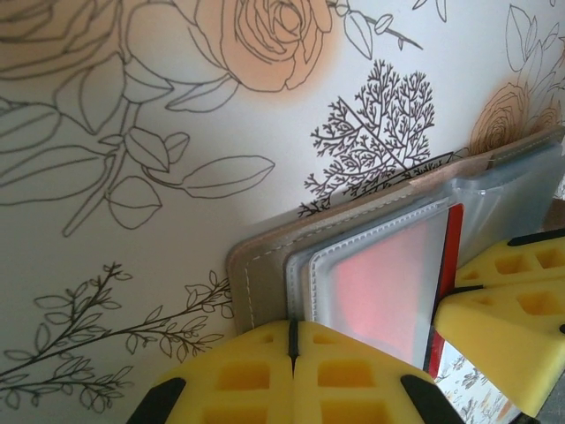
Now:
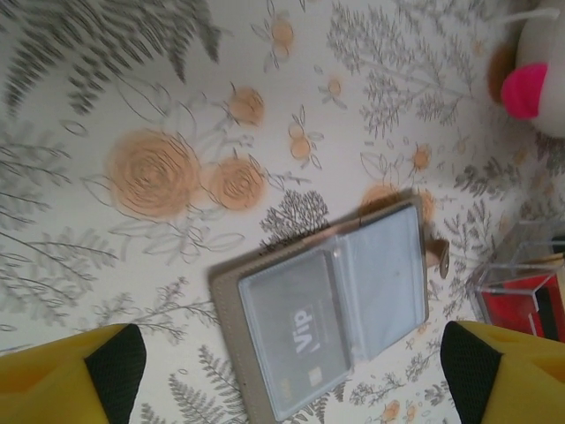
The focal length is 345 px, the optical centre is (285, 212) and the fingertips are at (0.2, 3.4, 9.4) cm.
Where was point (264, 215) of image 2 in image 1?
[323, 114]
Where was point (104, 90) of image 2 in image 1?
out of view
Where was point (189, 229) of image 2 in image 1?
[129, 134]
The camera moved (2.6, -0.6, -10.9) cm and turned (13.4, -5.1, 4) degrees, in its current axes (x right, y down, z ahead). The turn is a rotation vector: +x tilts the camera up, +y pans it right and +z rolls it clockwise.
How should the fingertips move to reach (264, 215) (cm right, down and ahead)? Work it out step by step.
In image 1: (323, 114)
Lens distortion: small
Without the rotation = (323, 114) rotated by (-13.4, 5.1, -4) degrees = (348, 193)
Disparity in x = 348 - 264 = 84 px
Pixels from centre = 348 - 285 = 63 px
Depth = (focal length * move right - pixels from centre * move ahead) / disparity = (345 * 2.6 - 63 * (-10.9)) / 84 = (897 - (-686.7)) / 84 = 1583.7 / 84 = 18.9 cm
Right of the camera = (x - centre x) * depth / focal length = (264 - 285) * 18.9 / 345 = -1.2 cm
Down from the camera = (y - centre y) * depth / focal length = (215 - 212) * 18.9 / 345 = 0.2 cm
Offset = (right, down, depth) - fingertips = (-1.2, 0.2, 18.9) - (0.2, 3.4, 9.4) = (-1.4, -3.2, 9.5) cm
Would the fingertips close on that exact spot? no
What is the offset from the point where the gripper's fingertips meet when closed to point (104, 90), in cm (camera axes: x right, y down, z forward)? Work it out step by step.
In image 1: out of view, so can't triangulate
Depth by eye ≈ 14.2 cm
Right of the camera = (x - centre x) * depth / focal length = (104 - 285) * 14.2 / 345 = -7.4 cm
Down from the camera = (y - centre y) * depth / focal length = (90 - 212) * 14.2 / 345 = -5.0 cm
Offset = (right, down, depth) - fingertips = (-7.4, -5.0, 14.2) - (0.2, 3.4, 9.4) = (-7.6, -8.4, 4.8) cm
Would the fingertips close on that exact spot? no
